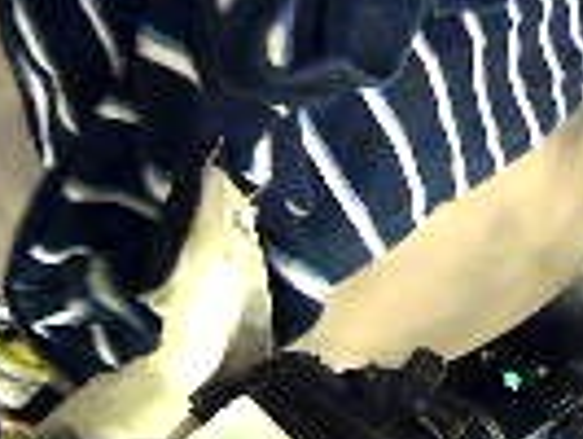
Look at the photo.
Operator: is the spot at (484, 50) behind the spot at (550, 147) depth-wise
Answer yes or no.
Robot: no
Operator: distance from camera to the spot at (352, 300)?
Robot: The distance from the camera to the spot at (352, 300) is 25.0 cm.
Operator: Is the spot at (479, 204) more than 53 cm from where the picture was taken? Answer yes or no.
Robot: no
